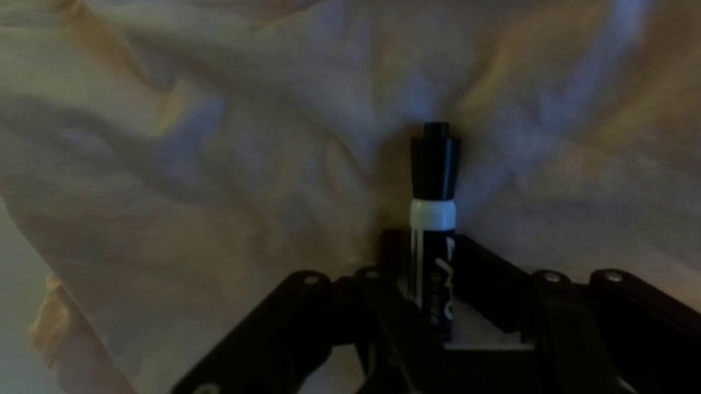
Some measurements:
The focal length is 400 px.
In this image, the depth of the marker at column 434, row 214 is roughly 147 mm.
The image puts point column 173, row 312 at a depth of 210 mm.
Comparing point column 21, row 56 and point column 32, row 315, the smaller distance from the camera belongs to point column 21, row 56.
The z-distance from the camera to point column 72, row 193 is 205 mm.
In terms of distance to the camera, between point column 112, row 117 and point column 593, row 212 the larger belongs to point column 112, row 117.
From the marker at column 434, row 214 to point column 173, row 312 it is 148 mm.
The z-distance from the camera to point column 47, row 177 is 206 mm.
